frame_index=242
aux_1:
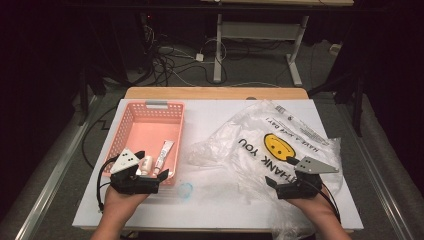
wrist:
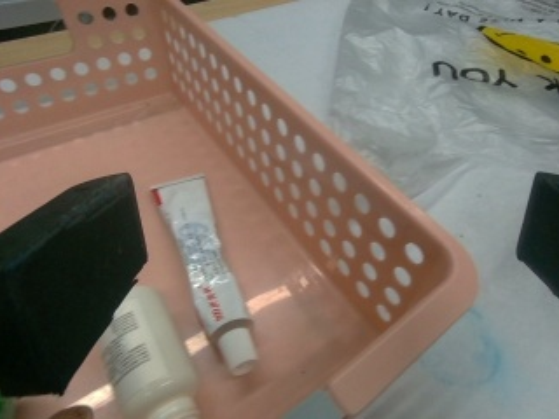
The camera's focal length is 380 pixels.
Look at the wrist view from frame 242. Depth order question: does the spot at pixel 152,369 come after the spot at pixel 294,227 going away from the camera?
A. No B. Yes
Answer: A.
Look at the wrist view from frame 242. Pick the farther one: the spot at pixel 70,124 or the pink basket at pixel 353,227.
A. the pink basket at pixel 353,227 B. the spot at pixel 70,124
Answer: B.
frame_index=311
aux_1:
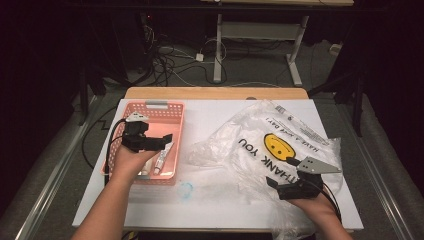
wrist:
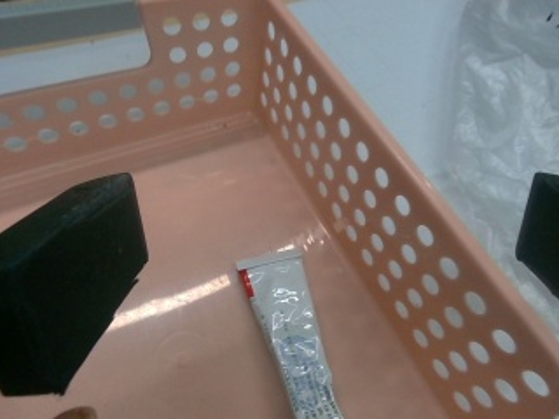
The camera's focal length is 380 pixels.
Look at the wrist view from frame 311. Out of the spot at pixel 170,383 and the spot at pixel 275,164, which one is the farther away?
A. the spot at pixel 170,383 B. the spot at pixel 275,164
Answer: B.
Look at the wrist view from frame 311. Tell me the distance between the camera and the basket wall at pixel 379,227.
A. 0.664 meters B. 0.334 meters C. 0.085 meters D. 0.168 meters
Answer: D.
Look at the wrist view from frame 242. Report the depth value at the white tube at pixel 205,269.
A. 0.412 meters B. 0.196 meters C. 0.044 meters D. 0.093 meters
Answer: B.
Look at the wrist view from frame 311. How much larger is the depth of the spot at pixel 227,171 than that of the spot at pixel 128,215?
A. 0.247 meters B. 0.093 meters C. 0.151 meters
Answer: C.
